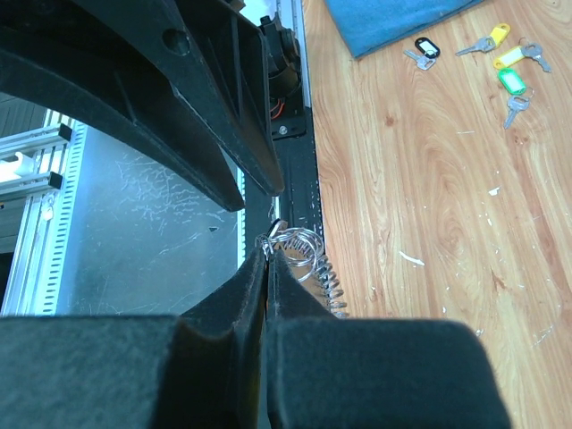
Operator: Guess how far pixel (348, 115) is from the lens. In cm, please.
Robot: Somewhere near 54.6 centimeters.
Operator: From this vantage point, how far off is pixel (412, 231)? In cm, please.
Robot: The camera is 45.9 centimeters from pixel (412, 231).
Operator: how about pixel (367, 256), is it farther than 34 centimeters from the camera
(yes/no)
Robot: Yes
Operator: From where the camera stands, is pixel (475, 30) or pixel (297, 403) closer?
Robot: Pixel (297, 403) is closer to the camera.
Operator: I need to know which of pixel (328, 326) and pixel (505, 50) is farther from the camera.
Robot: Pixel (505, 50).
